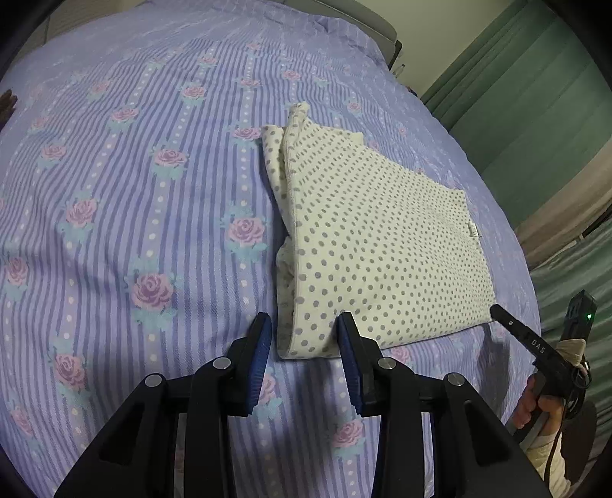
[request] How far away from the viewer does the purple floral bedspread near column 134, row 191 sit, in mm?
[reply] The depth is 107 millimetres.
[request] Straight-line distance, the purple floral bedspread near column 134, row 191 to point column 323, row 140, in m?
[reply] 0.152 metres
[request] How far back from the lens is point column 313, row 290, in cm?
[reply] Depth: 11.2 centimetres.
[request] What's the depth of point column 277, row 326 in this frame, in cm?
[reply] Maybe 11.8 centimetres.
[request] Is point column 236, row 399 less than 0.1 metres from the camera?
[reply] yes
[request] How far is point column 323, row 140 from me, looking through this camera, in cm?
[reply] Roughly 18.3 centimetres.
